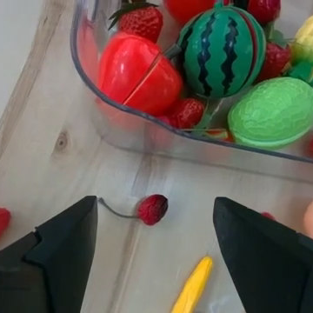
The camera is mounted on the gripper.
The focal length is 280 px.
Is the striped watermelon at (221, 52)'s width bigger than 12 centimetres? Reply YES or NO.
NO
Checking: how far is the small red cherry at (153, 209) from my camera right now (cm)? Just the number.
19.6
